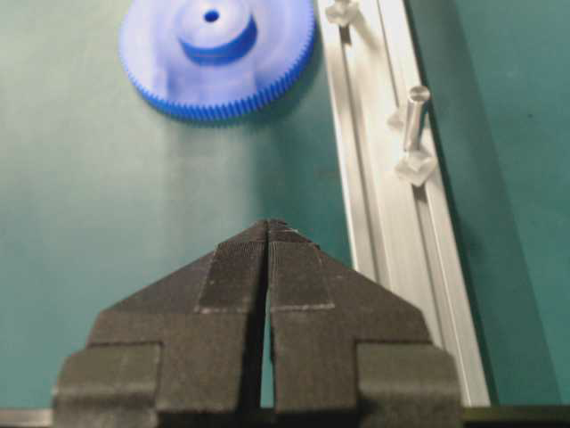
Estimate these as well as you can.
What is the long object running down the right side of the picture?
A silver metal rail

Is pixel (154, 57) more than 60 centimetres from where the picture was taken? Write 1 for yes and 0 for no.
0

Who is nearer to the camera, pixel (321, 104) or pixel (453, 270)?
Pixel (453, 270).

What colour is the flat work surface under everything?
Dark green

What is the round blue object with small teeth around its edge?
It is a blue gear with a smaller raised part on top.

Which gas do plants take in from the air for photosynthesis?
Carbon dioxide

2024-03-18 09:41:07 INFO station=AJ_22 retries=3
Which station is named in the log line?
AJ_22

